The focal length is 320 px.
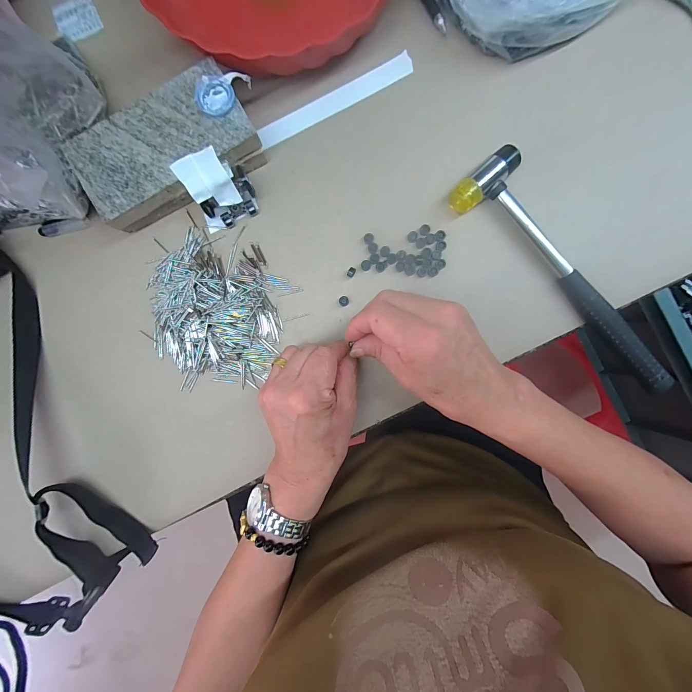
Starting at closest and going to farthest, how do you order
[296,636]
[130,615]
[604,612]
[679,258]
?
[604,612] < [296,636] < [679,258] < [130,615]

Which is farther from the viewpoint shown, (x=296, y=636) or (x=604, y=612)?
(x=296, y=636)

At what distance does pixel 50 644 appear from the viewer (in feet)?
3.068

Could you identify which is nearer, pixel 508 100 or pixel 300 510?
pixel 300 510

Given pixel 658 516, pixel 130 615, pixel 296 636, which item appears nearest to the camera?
pixel 296 636

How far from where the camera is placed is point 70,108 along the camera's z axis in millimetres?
283

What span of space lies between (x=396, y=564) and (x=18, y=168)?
345mm

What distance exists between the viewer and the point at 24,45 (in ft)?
0.704

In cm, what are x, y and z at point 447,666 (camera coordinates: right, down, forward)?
(5.2, 16.3, 16.1)

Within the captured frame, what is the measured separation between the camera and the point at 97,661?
1014 millimetres

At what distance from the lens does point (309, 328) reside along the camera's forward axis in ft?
0.974

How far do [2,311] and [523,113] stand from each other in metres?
0.526

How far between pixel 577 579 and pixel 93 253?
45.5 cm

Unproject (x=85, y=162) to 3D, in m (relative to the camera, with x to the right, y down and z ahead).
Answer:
(-0.218, -0.154, 0.266)

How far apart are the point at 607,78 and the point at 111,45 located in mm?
476

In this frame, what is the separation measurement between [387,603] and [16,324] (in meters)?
0.396

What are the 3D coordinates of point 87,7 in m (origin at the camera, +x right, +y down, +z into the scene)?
(-0.252, -0.330, 0.308)

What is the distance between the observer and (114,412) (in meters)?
0.305

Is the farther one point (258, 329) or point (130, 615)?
point (130, 615)

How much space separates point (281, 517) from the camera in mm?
247

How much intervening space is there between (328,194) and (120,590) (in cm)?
145.1

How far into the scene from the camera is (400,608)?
186mm

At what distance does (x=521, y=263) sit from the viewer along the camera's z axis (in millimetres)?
295
